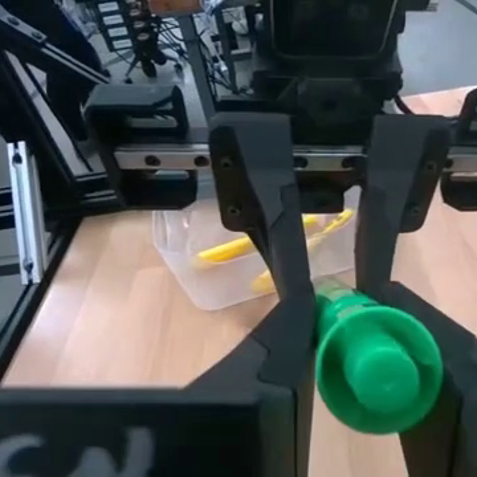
Prompt: To pick up the green marker located at (379, 363), how wide is it across? No need to be exact.
Response: 2 centimeters

Prompt: How far away from the viewer does the green marker located at (379, 363) sit? No need to be exact.
Response: 6 centimeters

